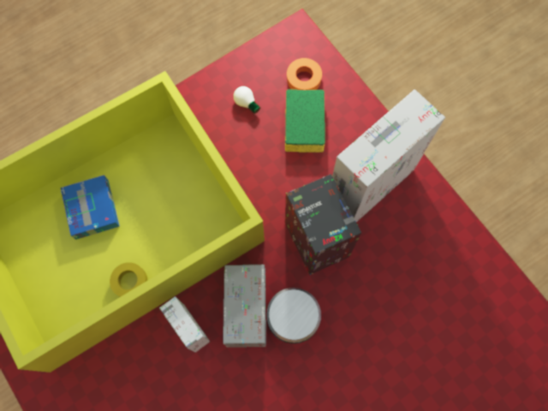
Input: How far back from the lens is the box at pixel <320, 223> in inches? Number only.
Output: 33.4
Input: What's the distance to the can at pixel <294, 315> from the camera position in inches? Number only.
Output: 36.7
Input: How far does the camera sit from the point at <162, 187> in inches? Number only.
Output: 40.6
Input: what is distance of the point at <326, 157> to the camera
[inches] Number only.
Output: 41.3
